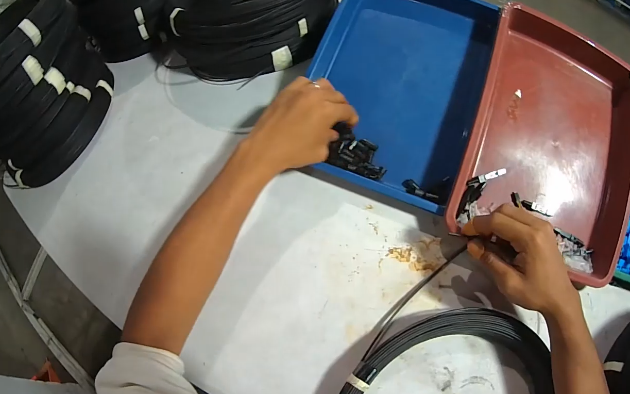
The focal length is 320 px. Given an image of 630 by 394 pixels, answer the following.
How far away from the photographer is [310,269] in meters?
0.359

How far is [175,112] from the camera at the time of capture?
48.0 cm

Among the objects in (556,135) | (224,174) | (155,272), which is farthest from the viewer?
(556,135)

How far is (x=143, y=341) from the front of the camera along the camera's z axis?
0.799 feet

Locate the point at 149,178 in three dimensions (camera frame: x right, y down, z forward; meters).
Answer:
(-0.244, -0.024, 0.421)

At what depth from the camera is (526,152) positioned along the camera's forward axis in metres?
0.353

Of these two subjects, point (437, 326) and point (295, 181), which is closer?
point (437, 326)

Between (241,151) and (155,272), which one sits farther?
(241,151)

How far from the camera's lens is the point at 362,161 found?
1.313ft

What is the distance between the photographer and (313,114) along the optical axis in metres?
0.322

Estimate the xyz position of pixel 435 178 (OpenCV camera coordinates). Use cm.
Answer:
(15.1, -2.2, 37.8)

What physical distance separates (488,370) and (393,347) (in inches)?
5.28

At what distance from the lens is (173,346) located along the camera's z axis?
0.855 feet

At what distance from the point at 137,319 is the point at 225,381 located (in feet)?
0.409

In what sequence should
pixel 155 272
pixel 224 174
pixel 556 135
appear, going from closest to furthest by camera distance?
pixel 155 272
pixel 224 174
pixel 556 135

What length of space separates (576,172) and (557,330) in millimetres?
240

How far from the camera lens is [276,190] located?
0.405 meters

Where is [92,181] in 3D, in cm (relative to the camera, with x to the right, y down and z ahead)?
(-36.2, -2.0, 42.2)

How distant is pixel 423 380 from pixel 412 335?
7.3 centimetres

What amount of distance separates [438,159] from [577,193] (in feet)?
0.712

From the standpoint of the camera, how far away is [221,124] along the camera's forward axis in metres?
0.456

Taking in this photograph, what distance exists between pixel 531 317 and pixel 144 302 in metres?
0.426
